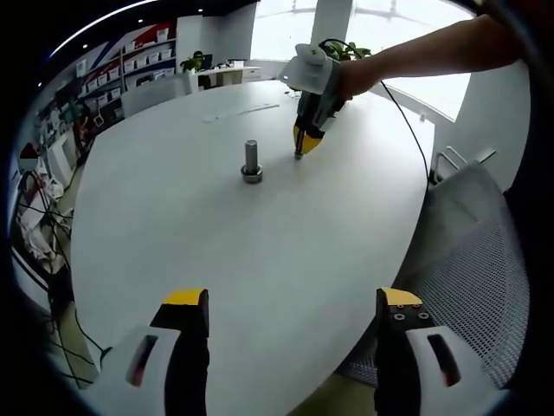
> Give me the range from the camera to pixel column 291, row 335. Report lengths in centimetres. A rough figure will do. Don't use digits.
fifteen centimetres
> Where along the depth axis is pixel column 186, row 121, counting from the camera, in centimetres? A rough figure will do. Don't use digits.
forty-seven centimetres
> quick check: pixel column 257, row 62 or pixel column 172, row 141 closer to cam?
pixel column 172, row 141
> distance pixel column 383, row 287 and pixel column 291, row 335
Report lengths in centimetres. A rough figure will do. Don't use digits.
twelve centimetres
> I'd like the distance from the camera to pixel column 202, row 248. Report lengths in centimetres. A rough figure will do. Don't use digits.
twenty centimetres
